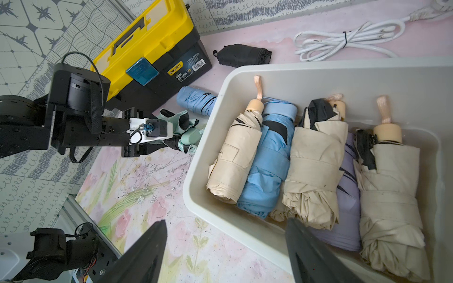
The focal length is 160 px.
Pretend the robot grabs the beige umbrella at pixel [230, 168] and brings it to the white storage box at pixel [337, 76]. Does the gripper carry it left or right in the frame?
right
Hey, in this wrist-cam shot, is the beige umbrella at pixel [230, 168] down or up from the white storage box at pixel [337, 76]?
down
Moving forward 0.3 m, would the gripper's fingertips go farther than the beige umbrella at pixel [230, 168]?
yes
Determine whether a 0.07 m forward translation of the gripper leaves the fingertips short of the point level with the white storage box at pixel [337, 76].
yes
